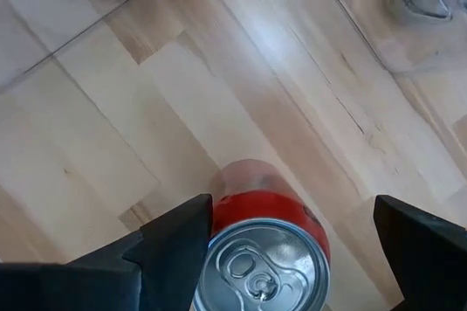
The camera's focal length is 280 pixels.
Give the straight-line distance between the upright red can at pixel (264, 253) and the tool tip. The distance from the fingertips to the upright red can at pixel (264, 253) is 0.8 inches.
